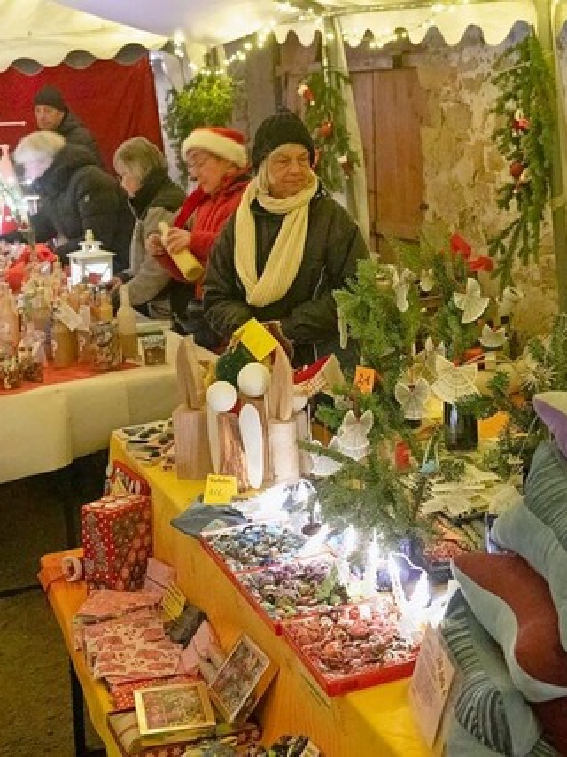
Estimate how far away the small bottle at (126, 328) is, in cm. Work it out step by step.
Opposite edges: (123, 284), (130, 362)
Physical size ~ 28.0 cm
Apparent size = sqrt((130 - 123)**2 + (362 - 284)**2) = 78 px
Focal length ~ 1130 px
Depth = focal length * physical size / apparent size = 1130 * 28.0 / 78 = 405.6 cm
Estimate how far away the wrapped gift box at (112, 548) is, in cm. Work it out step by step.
Opposite edges: (117, 495), (117, 590)
Physical size ~ 23.4 cm
Apparent size = 590 - 495 = 95 px
Depth = focal length * physical size / apparent size = 1130 * 23.4 / 95 = 278.3 cm
